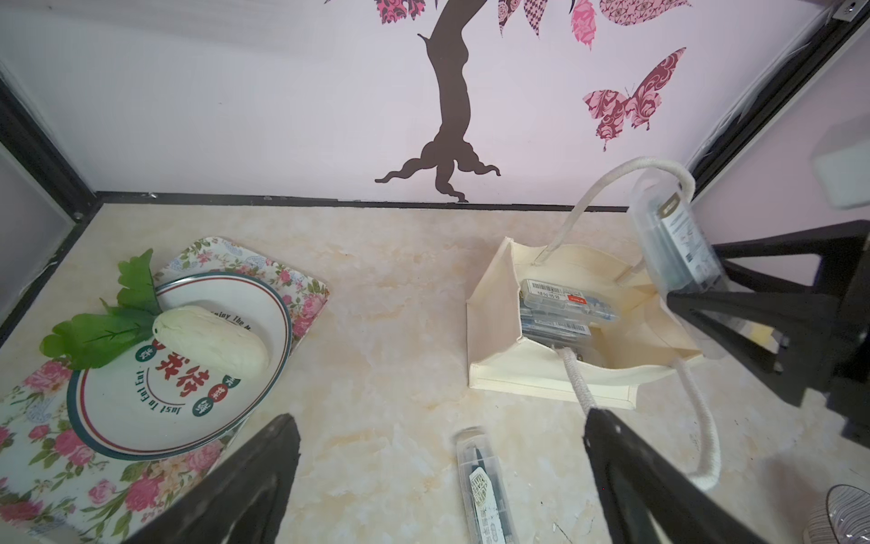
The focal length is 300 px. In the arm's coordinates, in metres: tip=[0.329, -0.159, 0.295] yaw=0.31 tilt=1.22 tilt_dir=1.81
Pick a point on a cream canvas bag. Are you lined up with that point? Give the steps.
Cream canvas bag: pixel (541, 377)
Going straight down, the gripper lands at: (388, 520)
Offset right in the image ≈ 0.171 m
Offset up in the image ≈ 0.128 m
Image right, in the arm's axes = (cos(yaw), sin(yaw)) = (cos(0.31), sin(0.31)) = (0.952, 0.305)
Image up, in the arm's axes = (-sin(yaw), cos(yaw)) = (-0.305, 0.952)
Move = offset right × image right + offset up × image up = 0.171 × (0.952, 0.305) + 0.128 × (-0.305, 0.952) = (0.124, 0.174) m
Goal = tip + move = (0.329, -0.159) + (0.124, 0.174) = (0.453, 0.015) m
Length of the move = √(0.124² + 0.174²) = 0.214 m
Lined up (within 0.02 m)? 0.214 ≥ 0.02, so no
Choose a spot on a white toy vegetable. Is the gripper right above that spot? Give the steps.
White toy vegetable: pixel (211, 339)
Going straight down, the gripper lands at: (388, 520)
Offset right in the image ≈ -0.200 m
Offset up in the image ≈ 0.132 m
Image right, in the arm's axes = (cos(yaw), sin(yaw)) = (cos(0.31), sin(0.31)) = (0.952, 0.305)
Image up, in the arm's axes = (-sin(yaw), cos(yaw)) = (-0.305, 0.952)
Move = offset right × image right + offset up × image up = -0.200 × (0.952, 0.305) + 0.132 × (-0.305, 0.952) = (-0.231, 0.065) m
Goal = tip + move = (0.329, -0.159) + (-0.231, 0.065) = (0.098, -0.094) m
Length of the move = √((-0.231)² + 0.065²) = 0.240 m
Lined up (within 0.02 m)? 0.240 ≥ 0.02, so no
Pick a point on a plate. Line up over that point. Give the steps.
Plate: pixel (141, 414)
Going straight down, the gripper lands at: (388, 520)
Offset right in the image ≈ -0.255 m
Offset up in the image ≈ 0.074 m
Image right, in the arm's axes = (cos(yaw), sin(yaw)) = (cos(0.31), sin(0.31)) = (0.952, 0.305)
Image up, in the arm's axes = (-sin(yaw), cos(yaw)) = (-0.305, 0.952)
Move = offset right × image right + offset up × image up = -0.255 × (0.952, 0.305) + 0.074 × (-0.305, 0.952) = (-0.265, -0.007) m
Goal = tip + move = (0.329, -0.159) + (-0.265, -0.007) = (0.064, -0.166) m
Length of the move = √((-0.265)² + (-0.007)²) = 0.265 m
Already lined up (within 0.02 m)? 0.265 ≥ 0.02, so no
